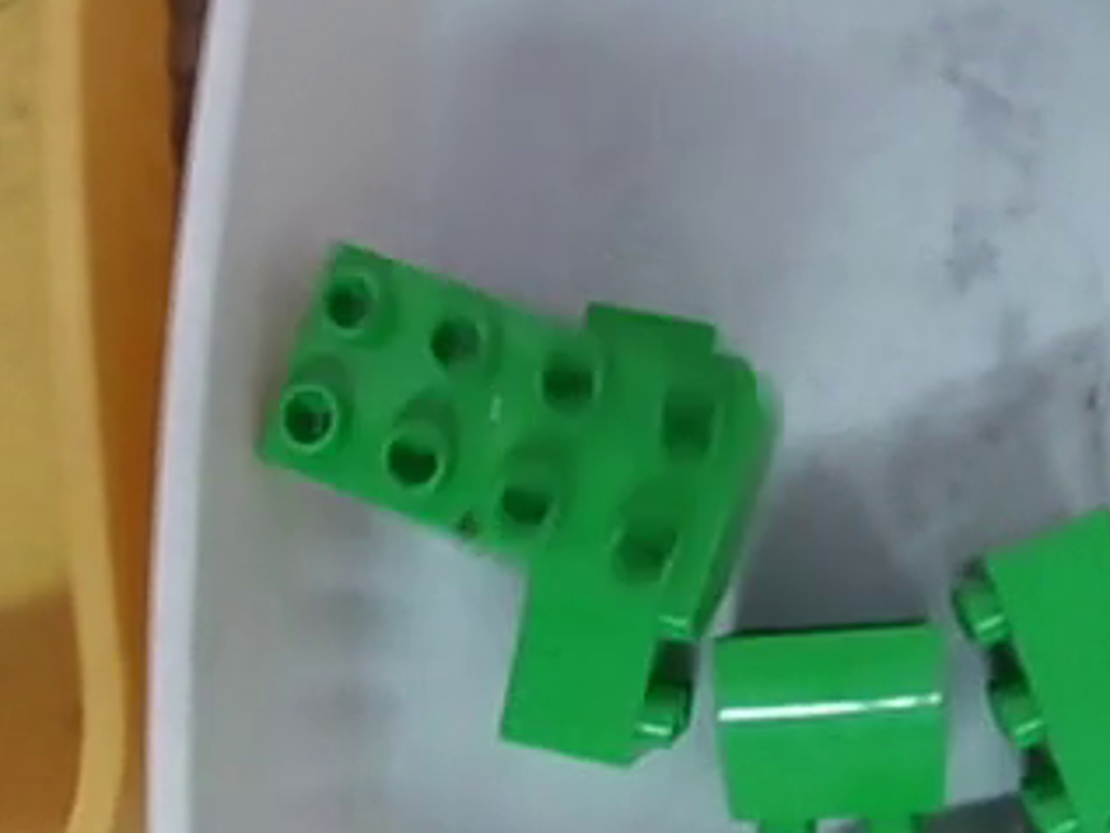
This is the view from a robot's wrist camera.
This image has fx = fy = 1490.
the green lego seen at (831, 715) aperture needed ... 31 millimetres.
